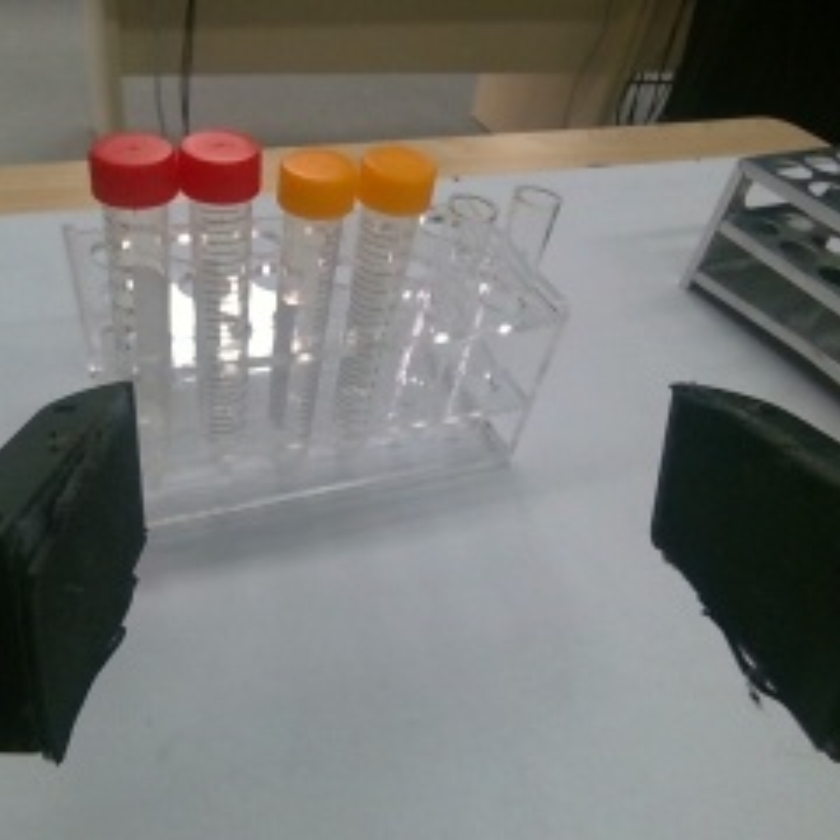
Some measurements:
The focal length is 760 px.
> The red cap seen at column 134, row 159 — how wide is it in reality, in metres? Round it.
0.02 m
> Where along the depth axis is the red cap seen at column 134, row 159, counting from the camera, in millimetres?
178 mm
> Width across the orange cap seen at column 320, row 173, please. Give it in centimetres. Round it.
2 cm
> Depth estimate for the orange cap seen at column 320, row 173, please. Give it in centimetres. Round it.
20 cm
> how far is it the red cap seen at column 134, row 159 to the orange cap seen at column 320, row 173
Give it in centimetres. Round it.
5 cm
